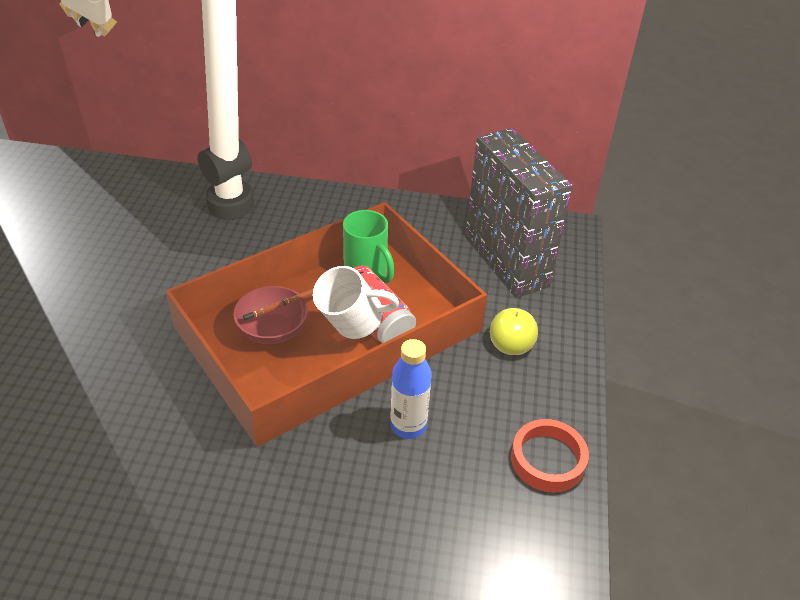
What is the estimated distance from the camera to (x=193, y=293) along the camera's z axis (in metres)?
1.17

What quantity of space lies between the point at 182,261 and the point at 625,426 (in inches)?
43.56

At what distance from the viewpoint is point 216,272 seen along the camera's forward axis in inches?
46.02

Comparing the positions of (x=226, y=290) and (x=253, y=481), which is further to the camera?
(x=226, y=290)

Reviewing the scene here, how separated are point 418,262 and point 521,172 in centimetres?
22.7

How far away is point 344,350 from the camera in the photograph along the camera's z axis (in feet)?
3.82

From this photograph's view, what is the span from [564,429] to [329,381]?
0.32m

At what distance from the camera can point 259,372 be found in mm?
1129

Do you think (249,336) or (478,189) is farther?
(478,189)

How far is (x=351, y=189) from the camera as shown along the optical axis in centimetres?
144.8

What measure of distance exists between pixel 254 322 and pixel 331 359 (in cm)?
13.5

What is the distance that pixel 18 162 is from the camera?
1.47 metres

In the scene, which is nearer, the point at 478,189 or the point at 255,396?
the point at 255,396

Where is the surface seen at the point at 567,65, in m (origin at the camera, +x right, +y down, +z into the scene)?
(0.299, -0.419, 1.430)

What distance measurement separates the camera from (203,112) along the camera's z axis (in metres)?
1.63

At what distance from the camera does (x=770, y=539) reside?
1669 millimetres

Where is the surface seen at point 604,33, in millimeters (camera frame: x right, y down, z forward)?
(352, -459, 1379)
